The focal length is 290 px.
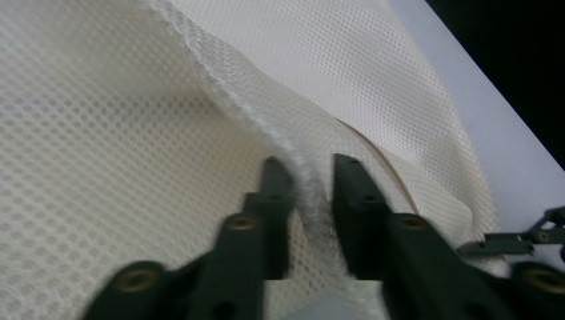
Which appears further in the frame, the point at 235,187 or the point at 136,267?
the point at 235,187

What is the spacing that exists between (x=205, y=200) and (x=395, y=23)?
21.5 cm

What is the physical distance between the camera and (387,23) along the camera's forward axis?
0.243m

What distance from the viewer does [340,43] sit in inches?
9.84

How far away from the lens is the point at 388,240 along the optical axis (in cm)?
7.1

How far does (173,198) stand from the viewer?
13.4 centimetres

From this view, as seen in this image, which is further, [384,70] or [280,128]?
[384,70]

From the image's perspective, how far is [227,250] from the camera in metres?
0.062

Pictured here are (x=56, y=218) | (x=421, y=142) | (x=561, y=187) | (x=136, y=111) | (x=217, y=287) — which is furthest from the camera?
(x=561, y=187)

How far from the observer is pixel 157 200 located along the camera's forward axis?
12.7 centimetres

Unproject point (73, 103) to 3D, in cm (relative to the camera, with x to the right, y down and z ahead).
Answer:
(-8.9, -2.4, 12.3)

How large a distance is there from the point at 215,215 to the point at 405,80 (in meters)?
0.194

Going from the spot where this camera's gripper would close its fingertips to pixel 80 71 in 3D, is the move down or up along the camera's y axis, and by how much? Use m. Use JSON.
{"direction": "up", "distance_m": 0.047}

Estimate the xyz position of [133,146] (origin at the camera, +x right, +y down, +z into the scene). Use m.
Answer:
(-0.070, -0.007, 0.136)

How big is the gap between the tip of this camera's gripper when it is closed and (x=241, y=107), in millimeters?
37

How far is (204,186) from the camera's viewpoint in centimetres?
15.1

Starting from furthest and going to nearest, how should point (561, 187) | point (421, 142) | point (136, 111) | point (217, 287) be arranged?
point (561, 187) → point (421, 142) → point (136, 111) → point (217, 287)

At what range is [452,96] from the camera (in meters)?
0.333

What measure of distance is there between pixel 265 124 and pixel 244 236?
4.9 cm

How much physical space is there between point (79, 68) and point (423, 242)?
0.485ft

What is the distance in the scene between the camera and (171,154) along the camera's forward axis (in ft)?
0.487

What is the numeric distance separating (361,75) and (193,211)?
0.185 metres

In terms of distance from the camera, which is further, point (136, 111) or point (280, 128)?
point (136, 111)

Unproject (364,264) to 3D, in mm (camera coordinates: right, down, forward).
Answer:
(23, 29, 79)

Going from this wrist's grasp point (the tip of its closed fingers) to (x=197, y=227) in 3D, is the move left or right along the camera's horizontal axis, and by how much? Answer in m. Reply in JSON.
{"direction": "left", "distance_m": 0.049}

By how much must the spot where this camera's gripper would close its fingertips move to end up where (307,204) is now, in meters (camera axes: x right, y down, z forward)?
(-0.001, 0.009, -0.008)

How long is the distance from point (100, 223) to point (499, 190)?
13.45 inches
